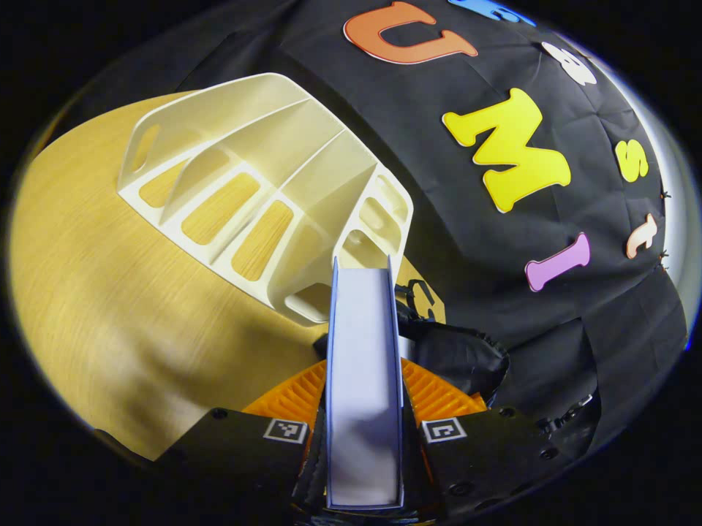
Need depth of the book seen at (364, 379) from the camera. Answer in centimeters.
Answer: 9.7 cm
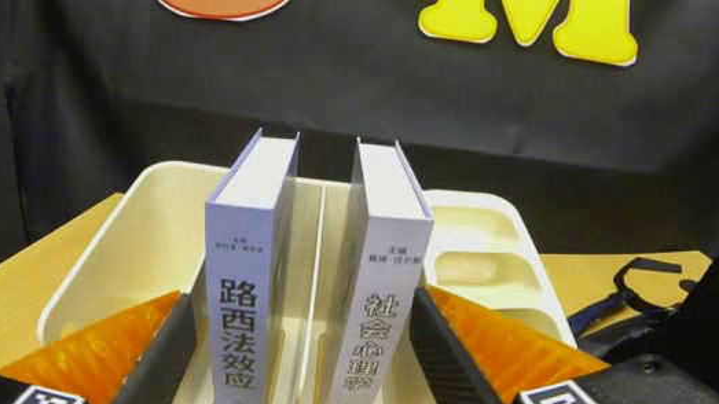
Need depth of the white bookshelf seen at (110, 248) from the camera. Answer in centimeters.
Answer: 29.3 cm
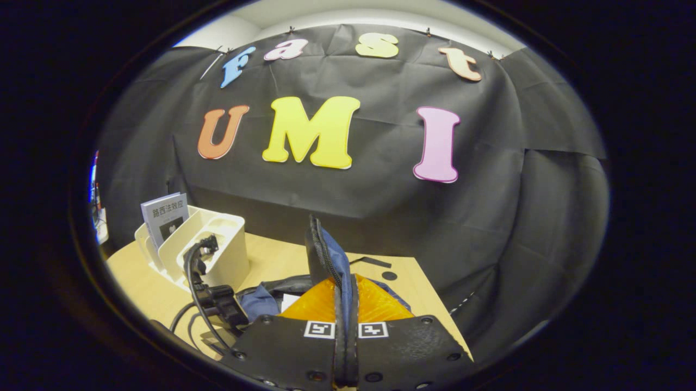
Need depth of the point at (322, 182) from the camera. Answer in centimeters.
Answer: 60.8 cm
